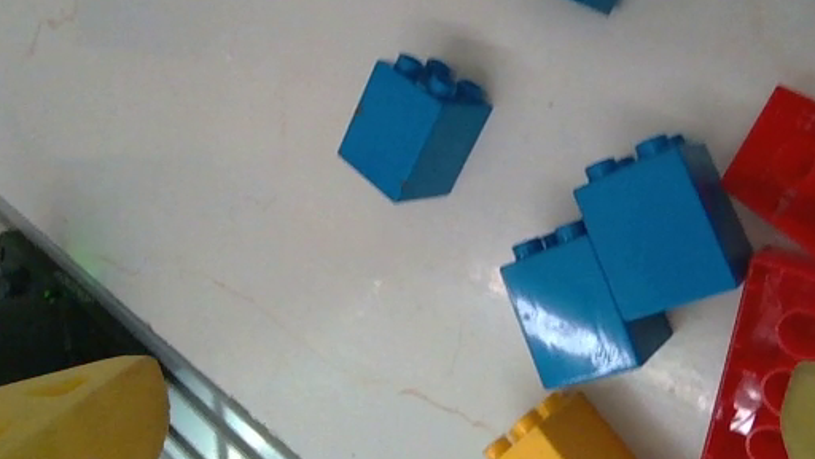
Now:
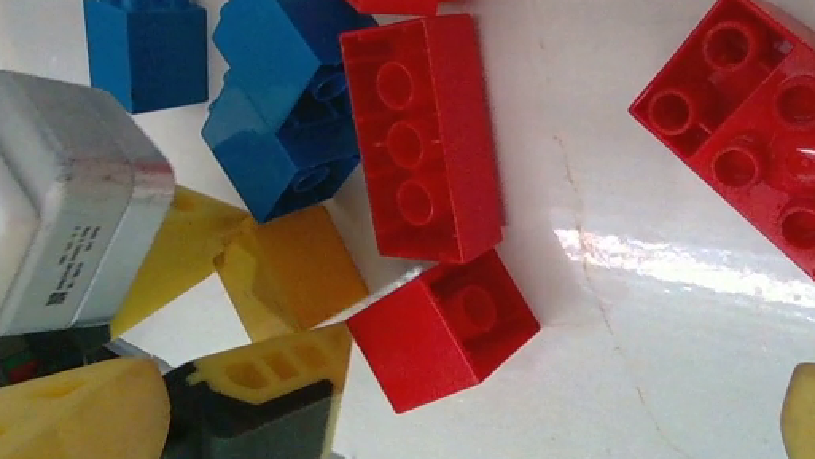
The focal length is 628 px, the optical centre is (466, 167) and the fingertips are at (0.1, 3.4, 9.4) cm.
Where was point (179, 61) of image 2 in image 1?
[449, 155]
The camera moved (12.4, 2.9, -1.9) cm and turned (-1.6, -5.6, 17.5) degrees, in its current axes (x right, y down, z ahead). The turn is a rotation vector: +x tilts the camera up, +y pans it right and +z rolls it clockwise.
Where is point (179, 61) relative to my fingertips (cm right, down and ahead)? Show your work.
Same point in image 1: (449, 155)
Lens distortion: small
Corrected for the turn = (449, 155) rotated by (1.6, 5.6, -17.5) degrees = (504, 134)
Parallax in x = 504 - 179 = 325 px
Pixels from centre = 504 - 466 = 38 px
Depth = (focal length × move right - pixels from centre × move ahead) / parallax = (628 × 12.4 - 38 × (-1.9)) / 325 = (7787.2 - (-72.2)) / 325 = 7859.4 / 325 = 24.2 cm
Right of the camera = (x - centre x) × depth / focal length = (179 - 466) × 24.2 / 628 = -11.1 cm
Down from the camera = (y - centre y) × depth / focal length = (61 - 167) × 24.2 / 628 = -4.1 cm
Offset = (right, down, depth) - fingertips = (-11.1, -4.1, 24.2) - (0.1, 3.4, 9.4) = (-11.2, -7.5, 14.8) cm
Is that point where the fingertips would close? no
